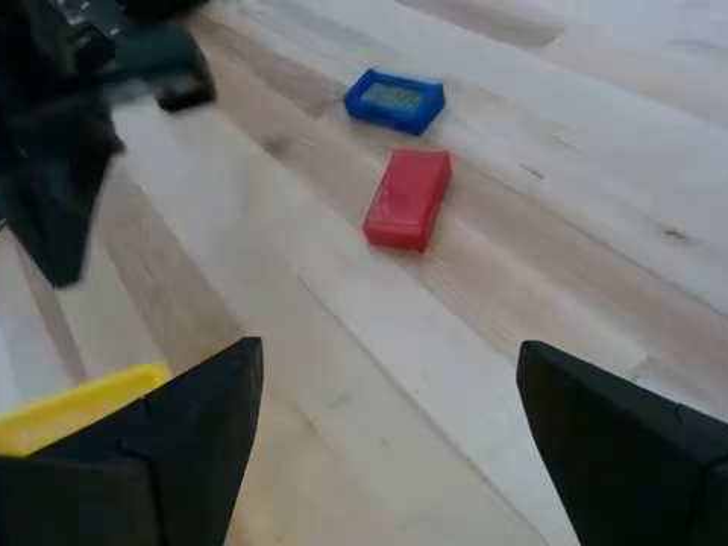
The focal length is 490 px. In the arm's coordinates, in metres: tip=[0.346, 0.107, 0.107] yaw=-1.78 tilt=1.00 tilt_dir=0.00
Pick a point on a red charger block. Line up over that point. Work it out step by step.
Red charger block: at (398, 225)
Going straight down, the gripper lands at: (462, 480)
Gap right in the picture ~ -0.016 m
Gap up in the picture ~ 0.128 m
Picture right, in the arm's axes = (cos(yaw), sin(yaw)) = (cos(-1.78), sin(-1.78)) = (-0.208, -0.978)
Picture up, in the arm's axes = (-sin(yaw), cos(yaw)) = (0.978, -0.208)
Move = gap right * picture right + gap up * picture up = -0.016 * (-0.208, -0.978) + 0.128 * (0.978, -0.208) = (0.129, -0.011) m
Goal = tip + move = (0.346, 0.107) + (0.129, -0.011) = (0.475, 0.096) m
Length of the move = sqrt(0.129**2 + (-0.011)**2) = 0.129 m
Already lined up (within 0.02 m)? 0.129 >= 0.02, so no
